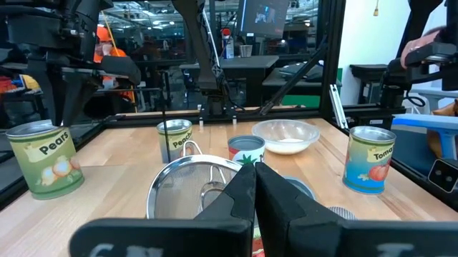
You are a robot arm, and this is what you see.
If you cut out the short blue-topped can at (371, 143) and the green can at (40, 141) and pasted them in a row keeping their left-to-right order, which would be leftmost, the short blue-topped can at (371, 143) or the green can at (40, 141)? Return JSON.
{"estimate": "the green can"}

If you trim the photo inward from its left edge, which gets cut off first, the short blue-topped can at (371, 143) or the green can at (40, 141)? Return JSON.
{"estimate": "the green can"}

